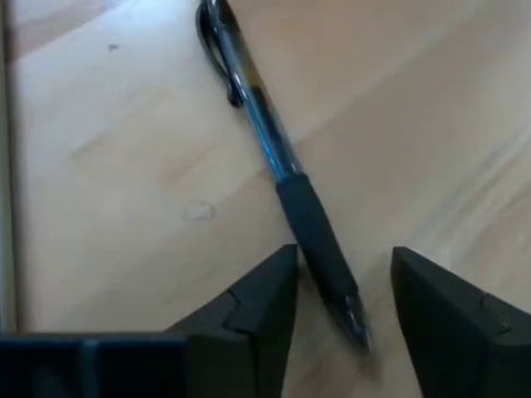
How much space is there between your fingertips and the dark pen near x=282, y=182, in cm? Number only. 3.3
